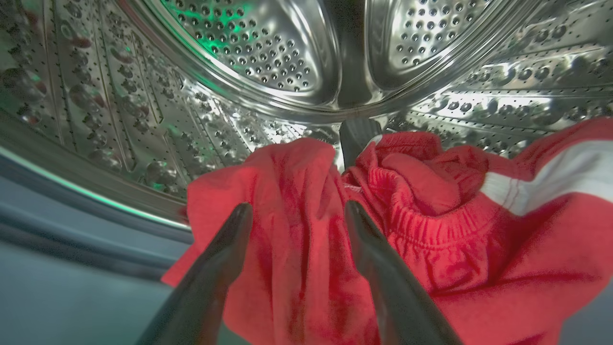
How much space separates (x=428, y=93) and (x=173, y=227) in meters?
0.367

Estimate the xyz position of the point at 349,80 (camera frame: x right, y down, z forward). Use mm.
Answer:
(64, -159, 355)

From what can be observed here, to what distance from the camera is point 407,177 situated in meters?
0.143

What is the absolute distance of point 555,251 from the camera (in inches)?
3.52

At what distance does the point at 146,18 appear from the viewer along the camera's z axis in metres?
0.294

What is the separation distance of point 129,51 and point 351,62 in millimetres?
282

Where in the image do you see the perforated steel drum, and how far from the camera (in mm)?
(267, 52), 340 mm

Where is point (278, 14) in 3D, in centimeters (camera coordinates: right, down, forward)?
(-3.8, -22.1, 29.6)

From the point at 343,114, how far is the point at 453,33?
0.609 ft

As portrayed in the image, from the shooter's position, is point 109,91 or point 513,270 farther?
point 109,91

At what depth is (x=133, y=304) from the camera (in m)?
0.108

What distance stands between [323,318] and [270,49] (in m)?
0.350

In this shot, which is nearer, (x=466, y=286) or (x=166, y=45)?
(x=466, y=286)

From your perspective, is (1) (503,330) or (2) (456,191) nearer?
(1) (503,330)

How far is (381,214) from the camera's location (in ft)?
0.443

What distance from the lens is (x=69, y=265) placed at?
100 mm

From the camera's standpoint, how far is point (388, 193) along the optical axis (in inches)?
5.57

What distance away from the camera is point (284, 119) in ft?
1.297
